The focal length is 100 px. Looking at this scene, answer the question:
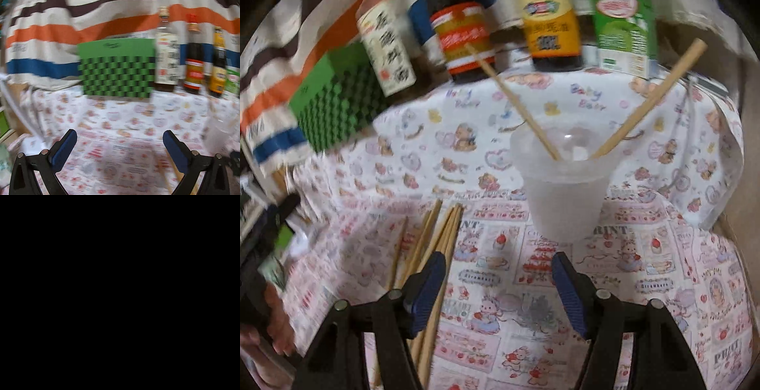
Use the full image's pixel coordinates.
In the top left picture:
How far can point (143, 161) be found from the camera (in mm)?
209

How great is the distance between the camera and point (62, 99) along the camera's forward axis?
29.8 centimetres

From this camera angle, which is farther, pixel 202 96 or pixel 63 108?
pixel 63 108

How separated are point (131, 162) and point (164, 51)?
0.286 metres

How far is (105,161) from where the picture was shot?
21.1 centimetres

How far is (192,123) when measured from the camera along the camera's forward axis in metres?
0.245

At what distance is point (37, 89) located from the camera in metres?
0.321

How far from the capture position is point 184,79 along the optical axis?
266 mm

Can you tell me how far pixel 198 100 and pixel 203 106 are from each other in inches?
1.26

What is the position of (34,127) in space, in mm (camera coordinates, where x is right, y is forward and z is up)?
(-270, 224, -92)

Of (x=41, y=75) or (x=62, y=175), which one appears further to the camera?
(x=41, y=75)

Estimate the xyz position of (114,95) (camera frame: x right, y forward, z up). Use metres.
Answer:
(-0.012, 0.237, 0.004)

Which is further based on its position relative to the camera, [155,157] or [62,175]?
[155,157]

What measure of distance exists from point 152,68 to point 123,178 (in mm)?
239

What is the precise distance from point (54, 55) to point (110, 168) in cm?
36.0

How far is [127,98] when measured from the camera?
0.837 ft

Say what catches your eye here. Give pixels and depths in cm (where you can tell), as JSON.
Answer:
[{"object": "striped hanging cloth", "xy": [53, 33], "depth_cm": 22.2}, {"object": "cup", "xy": [219, 139]}, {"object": "chopstick", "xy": [177, 174], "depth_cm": 15.4}, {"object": "green checkered box", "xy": [117, 69], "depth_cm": 21.2}]

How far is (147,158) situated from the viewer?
0.709 feet
